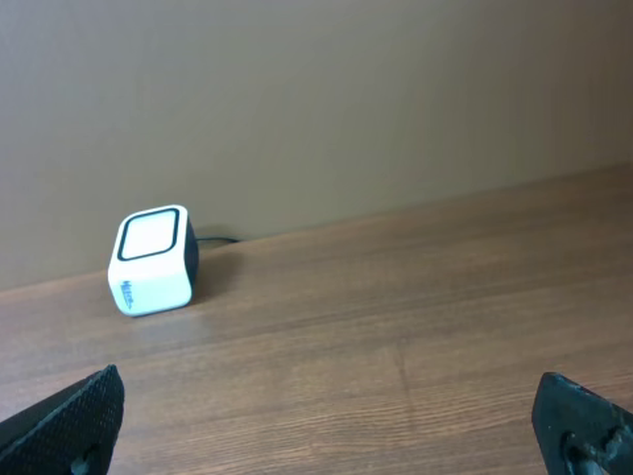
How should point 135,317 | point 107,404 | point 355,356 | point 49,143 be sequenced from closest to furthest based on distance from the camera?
point 107,404
point 355,356
point 135,317
point 49,143

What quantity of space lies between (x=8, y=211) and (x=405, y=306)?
1.827 ft

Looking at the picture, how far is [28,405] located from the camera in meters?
0.400

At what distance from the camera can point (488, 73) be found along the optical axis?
558 mm

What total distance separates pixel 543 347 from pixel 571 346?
0.021m

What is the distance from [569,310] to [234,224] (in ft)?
1.439

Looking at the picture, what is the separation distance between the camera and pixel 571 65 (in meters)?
0.559

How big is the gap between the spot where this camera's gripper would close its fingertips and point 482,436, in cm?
23.4

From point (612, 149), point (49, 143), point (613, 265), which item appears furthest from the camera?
point (612, 149)

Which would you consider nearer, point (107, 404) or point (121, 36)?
point (107, 404)

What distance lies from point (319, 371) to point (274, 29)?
403mm

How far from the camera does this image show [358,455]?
11.23 inches

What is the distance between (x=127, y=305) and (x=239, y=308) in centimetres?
13.4

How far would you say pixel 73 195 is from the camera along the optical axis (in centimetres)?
59.7

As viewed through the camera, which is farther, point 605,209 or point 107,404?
point 605,209

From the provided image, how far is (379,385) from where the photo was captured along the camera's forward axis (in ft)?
1.102

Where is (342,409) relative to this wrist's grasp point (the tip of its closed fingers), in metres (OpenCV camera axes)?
(0.017, 0.096, 0.228)

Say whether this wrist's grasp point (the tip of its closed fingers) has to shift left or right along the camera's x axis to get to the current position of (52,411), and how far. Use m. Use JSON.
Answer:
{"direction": "left", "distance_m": 0.047}

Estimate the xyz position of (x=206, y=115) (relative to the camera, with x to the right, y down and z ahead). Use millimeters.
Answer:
(-143, -159, 562)

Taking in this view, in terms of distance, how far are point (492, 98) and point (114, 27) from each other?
1.600ft

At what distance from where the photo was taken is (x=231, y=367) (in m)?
0.391

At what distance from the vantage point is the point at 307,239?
59.9 cm

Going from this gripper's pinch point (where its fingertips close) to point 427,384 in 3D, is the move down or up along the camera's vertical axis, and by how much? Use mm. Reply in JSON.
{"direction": "down", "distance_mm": 79}

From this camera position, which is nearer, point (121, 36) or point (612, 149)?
point (121, 36)

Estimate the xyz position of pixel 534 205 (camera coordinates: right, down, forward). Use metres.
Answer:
(0.291, -0.043, 0.560)

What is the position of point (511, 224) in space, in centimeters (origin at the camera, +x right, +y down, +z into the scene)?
(24.3, -1.6, 52.6)

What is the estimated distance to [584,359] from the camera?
317mm
